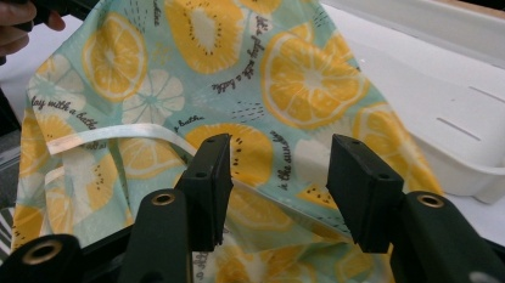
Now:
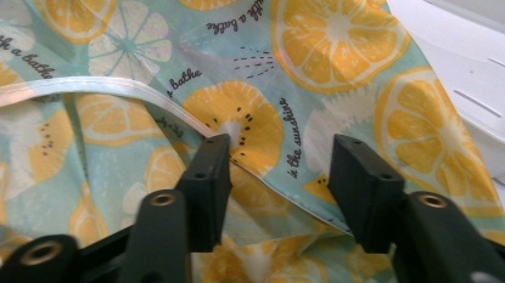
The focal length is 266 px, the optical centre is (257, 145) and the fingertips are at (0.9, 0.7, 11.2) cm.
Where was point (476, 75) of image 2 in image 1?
[456, 103]
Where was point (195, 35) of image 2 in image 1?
[203, 94]
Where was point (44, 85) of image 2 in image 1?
[89, 134]
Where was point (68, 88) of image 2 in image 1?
[106, 135]
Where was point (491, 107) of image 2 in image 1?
[470, 131]
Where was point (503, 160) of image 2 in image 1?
[474, 180]
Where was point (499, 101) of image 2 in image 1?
[478, 125]
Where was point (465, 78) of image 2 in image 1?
[446, 106]
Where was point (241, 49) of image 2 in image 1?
[238, 103]
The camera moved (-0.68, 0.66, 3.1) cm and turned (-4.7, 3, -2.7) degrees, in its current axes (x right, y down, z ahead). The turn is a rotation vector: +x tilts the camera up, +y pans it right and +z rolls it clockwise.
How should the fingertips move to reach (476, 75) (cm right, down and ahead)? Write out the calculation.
In image 1: (456, 103)
Lens distortion: small
Corrected for the turn = (456, 103) rotated by (4.7, -3, 2.7) degrees = (440, 91)
Shift in x = 440 - 476 = -36 px
Pixels from centre = 440 - 257 = 183 px
Depth = (focal length * move right - pixels from centre * move ahead) / shift = (266 * (-0.68) - 183 * 3.1) / (-36) = (-180.88 - 567.3) / (-36) = -748.18 / (-36) = 20.8 cm
Right of the camera ~ 17.3 cm
Down from the camera ~ -5.5 cm
From the fingertips = (right, down, depth) - fingertips = (17.3, -5.5, 20.8) - (0.9, 0.7, 11.2) = (16.4, -6.2, 9.6) cm
Between the fingers? no
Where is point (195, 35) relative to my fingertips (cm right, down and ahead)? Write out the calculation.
In image 1: (203, 94)
Lens distortion: small
Corrected for the turn = (203, 94) rotated by (4.7, -3, 2.7) degrees = (190, 67)
Shift in y = 67 - 35 = 32 px
Pixels from centre = 67 - 145 = -78 px
Depth = (focal length * move down - pixels from centre * move ahead) / shift = (266 * 0.66 - (-78) * 3.1) / 32 = (175.56 - (-241.8)) / 32 = 417.36 / 32 = 13.0 cm
Right of the camera = (x - centre x) * depth / focal length = (195 - 257) * 13.0 / 266 = -3.0 cm
Down from the camera = (y - centre y) * depth / focal length = (35 - 145) * 13.0 / 266 = -5.4 cm
From the fingertips = (right, down, depth) - fingertips = (-3.0, -5.4, 13.0) - (0.9, 0.7, 11.2) = (-3.9, -6.1, 1.8) cm
Between the fingers? no
